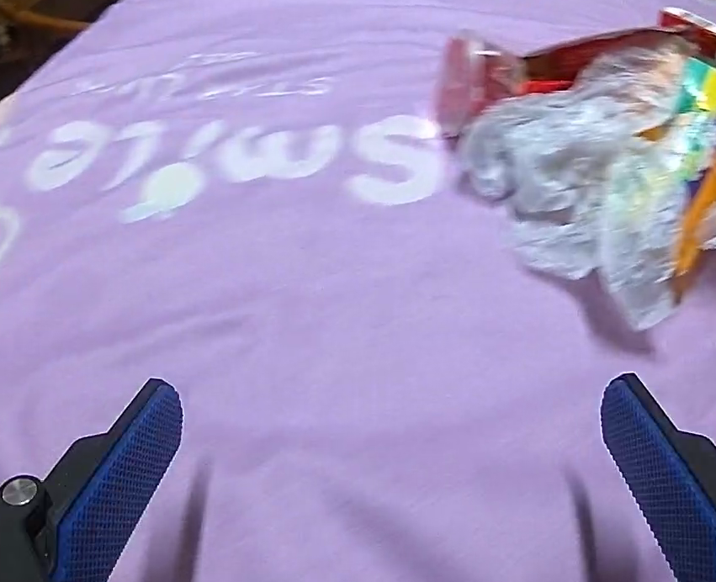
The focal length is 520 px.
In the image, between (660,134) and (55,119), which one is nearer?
(660,134)

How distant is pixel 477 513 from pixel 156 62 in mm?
348

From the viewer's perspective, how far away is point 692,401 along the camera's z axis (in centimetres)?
15.2

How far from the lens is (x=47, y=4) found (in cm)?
159.9

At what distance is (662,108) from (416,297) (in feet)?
0.437

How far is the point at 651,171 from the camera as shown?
169mm

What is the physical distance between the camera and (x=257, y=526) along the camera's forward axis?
0.136 metres

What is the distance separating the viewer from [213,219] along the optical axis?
0.221 meters

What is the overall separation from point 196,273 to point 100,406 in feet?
0.220

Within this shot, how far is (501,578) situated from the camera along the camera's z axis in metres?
0.124

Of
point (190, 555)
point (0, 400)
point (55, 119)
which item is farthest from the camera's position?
point (55, 119)

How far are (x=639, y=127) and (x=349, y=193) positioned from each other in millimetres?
130

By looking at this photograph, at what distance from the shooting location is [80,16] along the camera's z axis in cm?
143.4

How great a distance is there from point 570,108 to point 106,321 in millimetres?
207

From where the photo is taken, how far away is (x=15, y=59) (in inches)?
49.86

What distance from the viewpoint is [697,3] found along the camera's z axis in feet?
1.377

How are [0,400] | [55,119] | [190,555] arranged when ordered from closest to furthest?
[190,555], [0,400], [55,119]

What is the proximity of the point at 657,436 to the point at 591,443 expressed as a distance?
72 millimetres

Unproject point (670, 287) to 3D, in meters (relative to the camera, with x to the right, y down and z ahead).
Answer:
(0.109, 0.001, 0.157)

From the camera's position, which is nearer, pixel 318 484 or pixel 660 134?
pixel 318 484

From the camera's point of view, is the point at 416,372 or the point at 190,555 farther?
the point at 416,372

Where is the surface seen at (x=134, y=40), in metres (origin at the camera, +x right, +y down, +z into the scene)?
(-0.187, -0.198, 0.358)

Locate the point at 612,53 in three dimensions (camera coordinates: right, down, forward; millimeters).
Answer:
(120, -111, 206)
